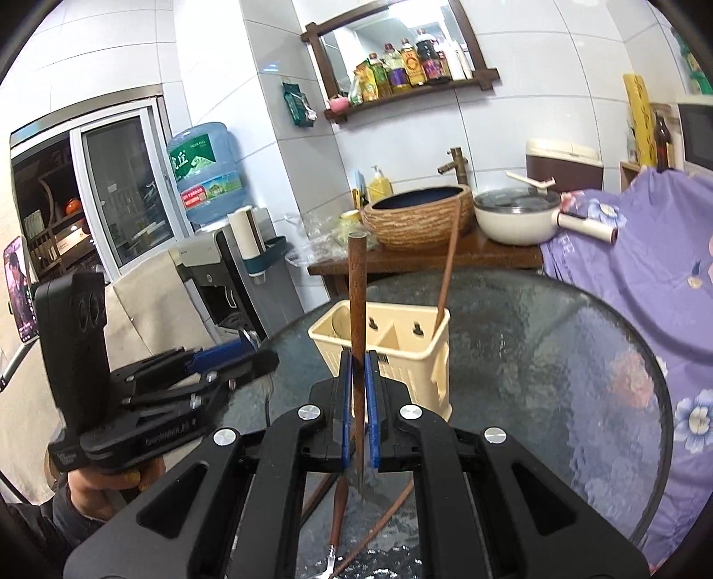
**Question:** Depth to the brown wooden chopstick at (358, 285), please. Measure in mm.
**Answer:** About 102 millimeters.

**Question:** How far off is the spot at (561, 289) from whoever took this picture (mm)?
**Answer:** Close to 459 millimeters.

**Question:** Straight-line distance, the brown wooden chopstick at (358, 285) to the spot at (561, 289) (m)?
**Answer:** About 0.560 meters, straight-line.

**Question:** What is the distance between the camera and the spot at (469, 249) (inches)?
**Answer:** I'd say 29.7 inches.

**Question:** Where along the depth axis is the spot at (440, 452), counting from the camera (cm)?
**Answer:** Estimated at 6.1 centimeters.

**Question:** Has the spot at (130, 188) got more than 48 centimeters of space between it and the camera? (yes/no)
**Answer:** yes

